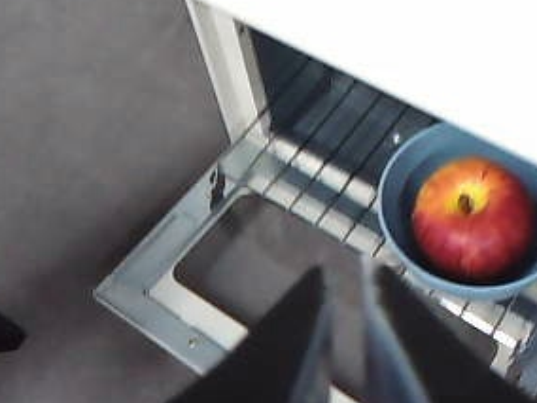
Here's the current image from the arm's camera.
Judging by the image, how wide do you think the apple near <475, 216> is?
7 cm
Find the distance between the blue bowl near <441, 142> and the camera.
54 cm
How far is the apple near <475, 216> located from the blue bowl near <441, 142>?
6 cm
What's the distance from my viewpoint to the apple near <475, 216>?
49 cm
